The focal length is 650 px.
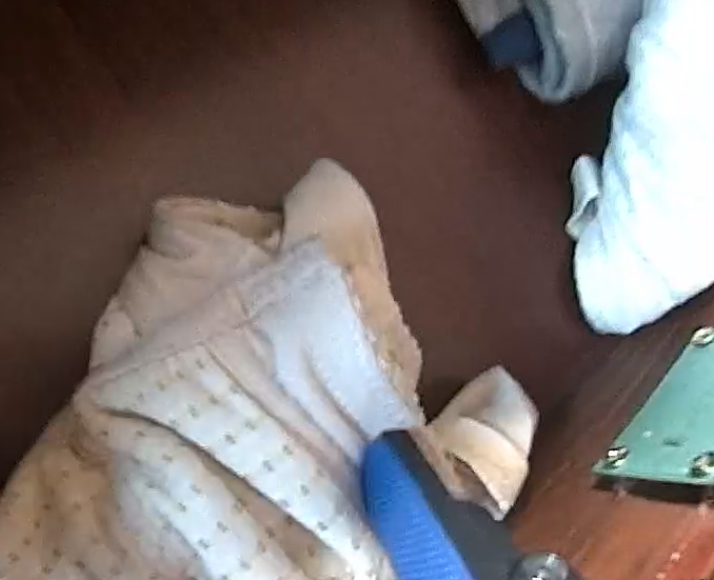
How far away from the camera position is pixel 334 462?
109mm

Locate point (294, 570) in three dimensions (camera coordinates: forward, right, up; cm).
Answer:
(10.2, -0.8, -4.7)

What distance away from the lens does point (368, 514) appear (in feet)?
0.353

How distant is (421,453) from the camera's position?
11.2cm

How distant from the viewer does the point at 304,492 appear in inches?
4.11

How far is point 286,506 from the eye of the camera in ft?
0.339

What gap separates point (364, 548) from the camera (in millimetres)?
106

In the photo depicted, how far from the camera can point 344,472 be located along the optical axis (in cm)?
10.9

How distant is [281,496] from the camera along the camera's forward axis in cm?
10.4

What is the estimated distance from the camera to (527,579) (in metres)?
0.076
